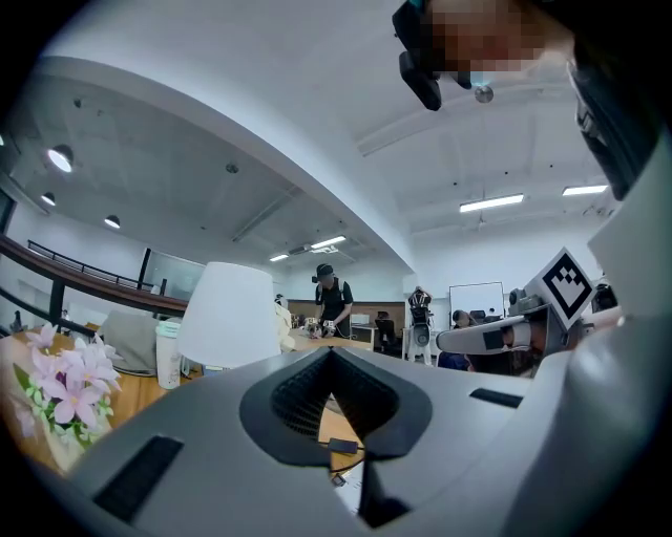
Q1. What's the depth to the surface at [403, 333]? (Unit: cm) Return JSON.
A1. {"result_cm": 314}

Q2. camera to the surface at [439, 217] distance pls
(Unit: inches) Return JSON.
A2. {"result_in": 129}

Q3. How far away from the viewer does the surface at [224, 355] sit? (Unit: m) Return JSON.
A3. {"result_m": 0.19}

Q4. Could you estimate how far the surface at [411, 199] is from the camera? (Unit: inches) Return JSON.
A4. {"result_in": 123}

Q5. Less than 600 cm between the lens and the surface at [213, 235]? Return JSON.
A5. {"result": true}

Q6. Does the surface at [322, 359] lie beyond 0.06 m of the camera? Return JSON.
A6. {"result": true}

